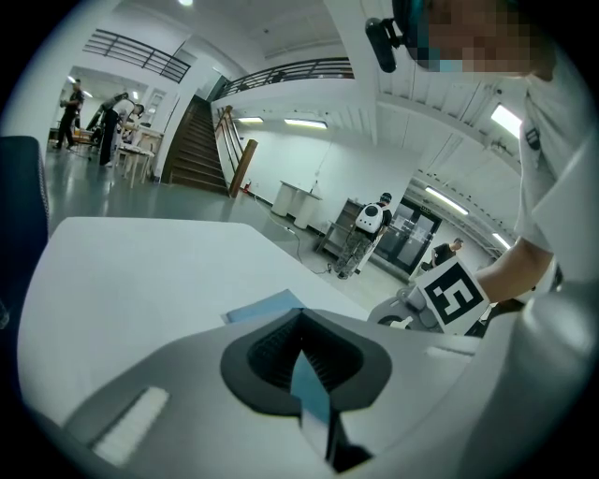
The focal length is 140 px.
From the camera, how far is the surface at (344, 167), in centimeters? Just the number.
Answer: 300
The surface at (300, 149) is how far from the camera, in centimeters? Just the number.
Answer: 345
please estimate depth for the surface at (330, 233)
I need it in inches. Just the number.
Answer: 118
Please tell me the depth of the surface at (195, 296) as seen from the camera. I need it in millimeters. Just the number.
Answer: 195
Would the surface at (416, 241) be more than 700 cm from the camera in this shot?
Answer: no
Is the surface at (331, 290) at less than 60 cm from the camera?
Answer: yes
